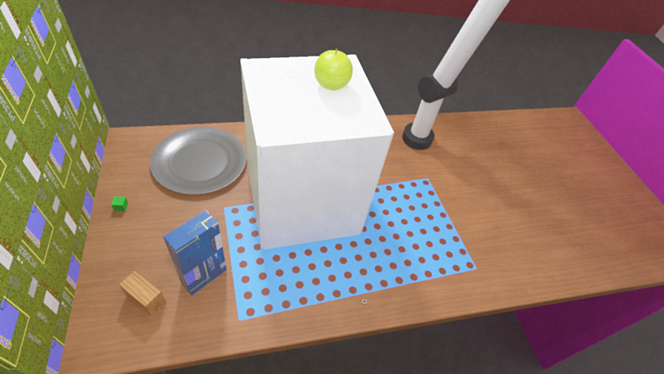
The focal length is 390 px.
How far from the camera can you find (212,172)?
1.026 meters

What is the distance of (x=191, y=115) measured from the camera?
2.437 meters

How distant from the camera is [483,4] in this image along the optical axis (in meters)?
0.828

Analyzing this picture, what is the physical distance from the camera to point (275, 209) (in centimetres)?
79.7

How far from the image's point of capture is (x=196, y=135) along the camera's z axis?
3.590 ft

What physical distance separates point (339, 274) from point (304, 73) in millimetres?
440

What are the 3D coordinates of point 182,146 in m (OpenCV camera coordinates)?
(-0.405, -0.109, 1.070)

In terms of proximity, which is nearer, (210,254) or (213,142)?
(210,254)

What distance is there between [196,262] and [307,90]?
39.0cm

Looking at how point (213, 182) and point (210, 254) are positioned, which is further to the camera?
point (213, 182)

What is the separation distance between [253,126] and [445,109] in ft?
7.674

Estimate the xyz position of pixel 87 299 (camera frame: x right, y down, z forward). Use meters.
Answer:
(-0.488, 0.224, 0.788)

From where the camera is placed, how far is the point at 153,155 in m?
1.025

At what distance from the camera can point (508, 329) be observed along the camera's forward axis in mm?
1799

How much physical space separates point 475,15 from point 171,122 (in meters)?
1.987

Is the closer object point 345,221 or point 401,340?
point 345,221

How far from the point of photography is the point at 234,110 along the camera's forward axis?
8.235 ft
